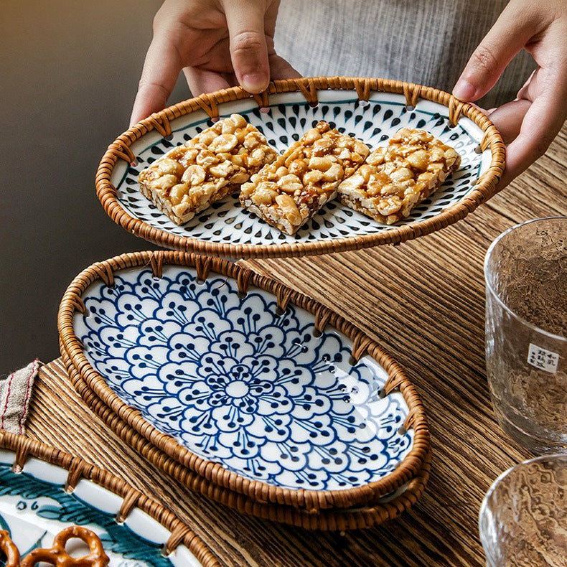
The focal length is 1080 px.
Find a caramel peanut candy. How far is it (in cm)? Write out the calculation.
Pixel: (205, 169)
Edge pixels: (151, 200), (263, 136)
Span in the image = √((263 − 151)² + (200 − 136)²) = 129 px
True span ≈ 7.7 cm
Distance = focal length × true span / span in the image = 1080 × 7.7 / 129 = 64.5 cm
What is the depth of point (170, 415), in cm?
56.5
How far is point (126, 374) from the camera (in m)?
0.577
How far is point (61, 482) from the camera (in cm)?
51.6
